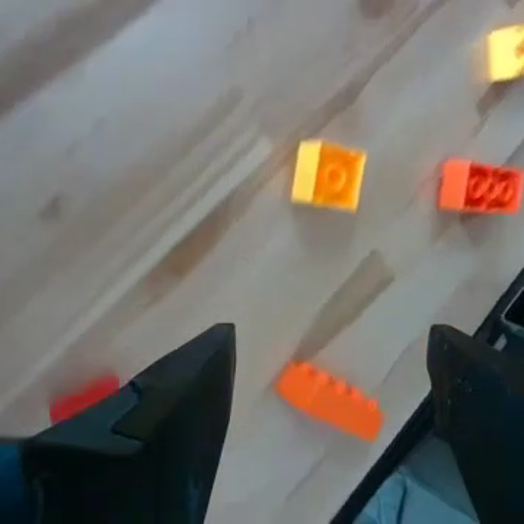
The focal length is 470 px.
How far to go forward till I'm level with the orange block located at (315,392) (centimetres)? 14.0 cm.
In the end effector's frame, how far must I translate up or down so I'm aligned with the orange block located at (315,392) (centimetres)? Down by 10.9 cm.
